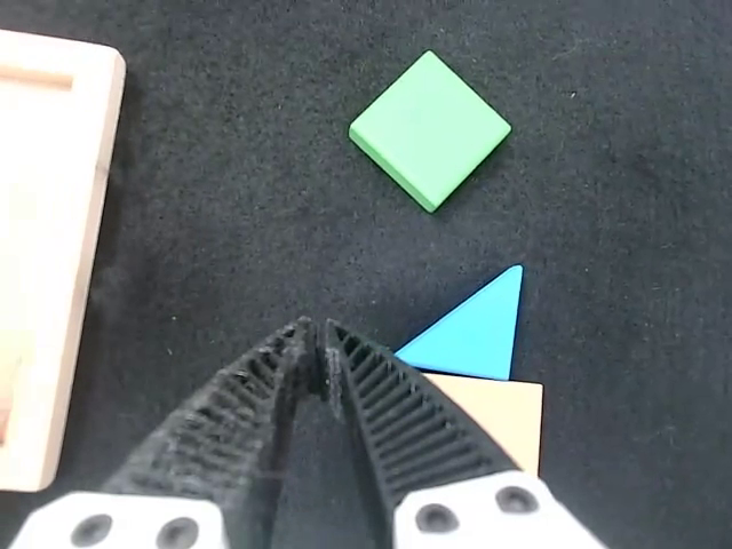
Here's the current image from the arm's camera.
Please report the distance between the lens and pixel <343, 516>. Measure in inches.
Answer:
Maybe 5.7in.
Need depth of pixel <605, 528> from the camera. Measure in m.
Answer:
About 0.152m from the camera.
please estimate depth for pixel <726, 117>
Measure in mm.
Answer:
I'd estimate 179mm.
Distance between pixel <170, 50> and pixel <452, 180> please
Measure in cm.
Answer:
They're about 9.6cm apart.
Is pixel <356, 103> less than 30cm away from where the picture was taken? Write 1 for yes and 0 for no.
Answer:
1
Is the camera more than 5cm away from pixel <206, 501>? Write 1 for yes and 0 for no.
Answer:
1
